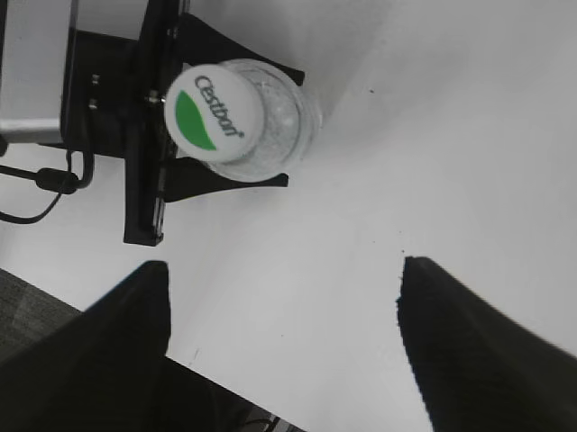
how far up or down should you move the gripper, in its own frame, to line up on the cap located at (215,112), in cm? -> up by 4.0 centimeters
I need to line up with the cap located at (215,112). How far sideways, in cm? -> left by 2.2 centimeters
please estimate depth for the cap located at (215,112)
Answer in cm. -> 14.3 centimeters
